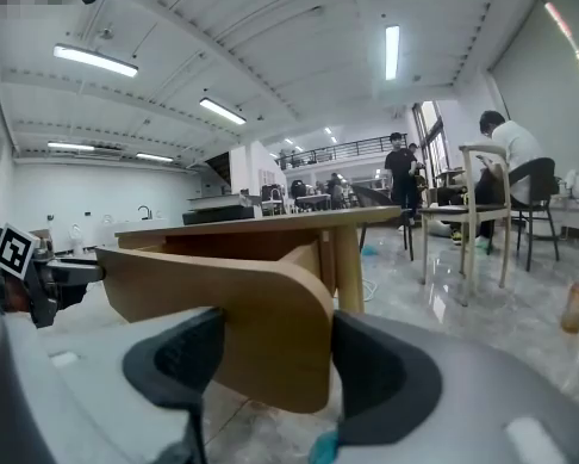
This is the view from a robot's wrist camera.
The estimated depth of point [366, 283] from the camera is 41.5 inches.
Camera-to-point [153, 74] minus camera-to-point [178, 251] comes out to 57.2 inches.
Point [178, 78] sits 81.7 inches from the camera.
